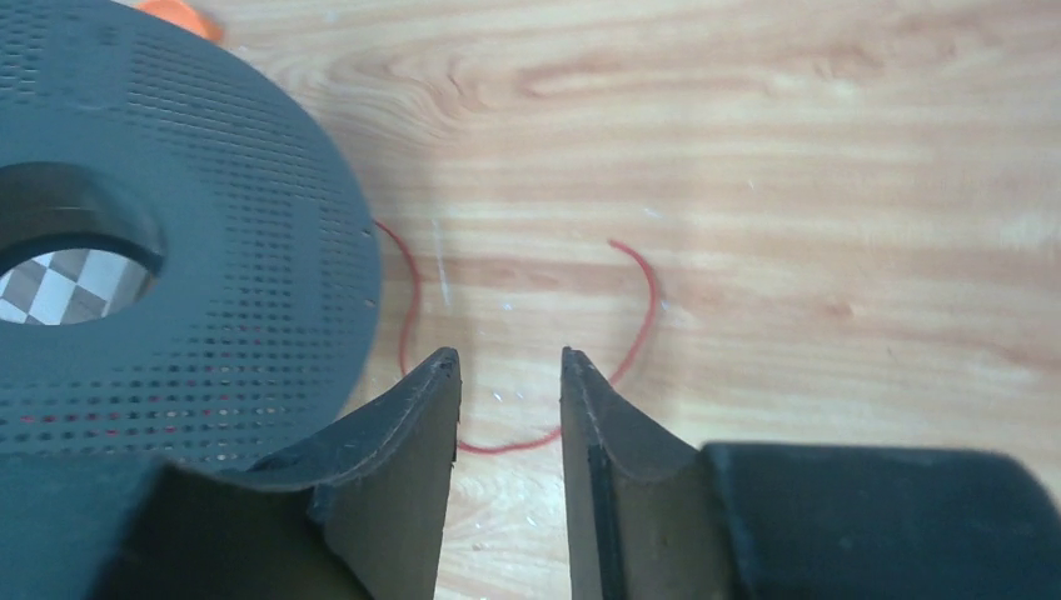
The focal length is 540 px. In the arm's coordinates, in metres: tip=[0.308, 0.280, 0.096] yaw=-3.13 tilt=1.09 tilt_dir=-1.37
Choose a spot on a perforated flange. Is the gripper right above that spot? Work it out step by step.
Perforated flange: at (170, 168)
Going straight down, the gripper lands at: (581, 372)
Offset right in the image ≈ -0.116 m
Offset up in the image ≈ 0.067 m
Image right, in the arm's axes = (cos(yaw), sin(yaw)) = (cos(-3.13), sin(-3.13)) = (-1.000, -0.012)
Image up, in the arm's axes = (-sin(yaw), cos(yaw)) = (0.012, -1.000)
Move = offset right × image right + offset up × image up = -0.116 × (-1.000, -0.012) + 0.067 × (0.012, -1.000) = (0.117, -0.066) m
New position = tip + move = (0.308, 0.280) + (0.117, -0.066) = (0.425, 0.214) m
Distance to move = √(0.117² + (-0.066)²) = 0.134 m
Lined up (within 0.02 m)? 0.134 ≥ 0.02, so no
